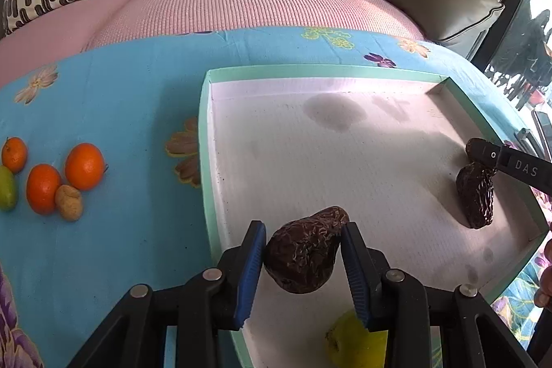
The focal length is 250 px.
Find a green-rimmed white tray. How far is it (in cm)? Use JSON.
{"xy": [205, 160], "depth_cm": 13.9}
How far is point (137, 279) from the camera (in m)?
0.114
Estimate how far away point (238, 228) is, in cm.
14.7
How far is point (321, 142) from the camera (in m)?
0.201
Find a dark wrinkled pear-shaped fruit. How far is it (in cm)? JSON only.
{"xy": [300, 262], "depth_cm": 10.6}
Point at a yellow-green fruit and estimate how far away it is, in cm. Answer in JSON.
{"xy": [355, 347], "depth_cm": 8.8}
